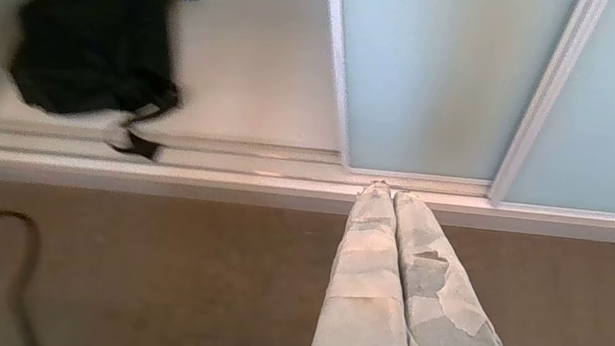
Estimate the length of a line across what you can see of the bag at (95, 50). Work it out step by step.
Real span ≈ 32.3 cm
Endpoints: (18, 33), (175, 68)
Span in the image = sqrt((175 - 18)^2 + (68 - 33)^2) = 161 px
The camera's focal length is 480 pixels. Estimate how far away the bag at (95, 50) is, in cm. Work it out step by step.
Distance = focal length * real span / span in the image = 480 * 32.3 / 161 = 96.3 cm
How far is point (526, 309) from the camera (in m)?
0.90
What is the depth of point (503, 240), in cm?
95.5
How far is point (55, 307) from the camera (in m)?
0.90
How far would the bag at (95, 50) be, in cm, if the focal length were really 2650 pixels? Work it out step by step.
Distance = focal length * real span / span in the image = 2650 * 32.3 / 161 = 531.6 cm
